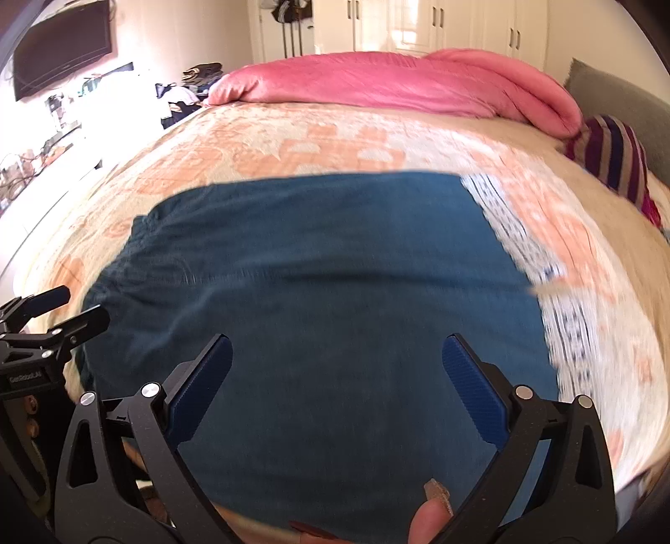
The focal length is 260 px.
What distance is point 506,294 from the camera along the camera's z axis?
0.632 ft

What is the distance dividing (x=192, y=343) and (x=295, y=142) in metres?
0.405

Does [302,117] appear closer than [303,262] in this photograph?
No

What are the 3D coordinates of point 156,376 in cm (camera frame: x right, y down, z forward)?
(-13.7, 8.5, 15.0)

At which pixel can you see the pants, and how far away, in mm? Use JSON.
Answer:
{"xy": [327, 293], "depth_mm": 202}

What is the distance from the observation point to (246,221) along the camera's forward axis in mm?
261

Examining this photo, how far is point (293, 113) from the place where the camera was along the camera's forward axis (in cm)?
59.8

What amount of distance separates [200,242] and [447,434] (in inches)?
10.65

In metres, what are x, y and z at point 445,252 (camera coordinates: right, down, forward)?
(0.108, -0.014, 0.234)

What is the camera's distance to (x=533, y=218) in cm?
28.3

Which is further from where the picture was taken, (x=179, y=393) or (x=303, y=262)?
(x=303, y=262)

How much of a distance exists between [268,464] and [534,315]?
0.772ft

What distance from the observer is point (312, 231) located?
0.250 m

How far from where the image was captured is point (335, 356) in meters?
0.168

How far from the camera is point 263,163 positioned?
0.387 metres

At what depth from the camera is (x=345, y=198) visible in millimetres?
287

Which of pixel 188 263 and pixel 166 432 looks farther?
pixel 188 263

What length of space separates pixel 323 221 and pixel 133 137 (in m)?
1.621
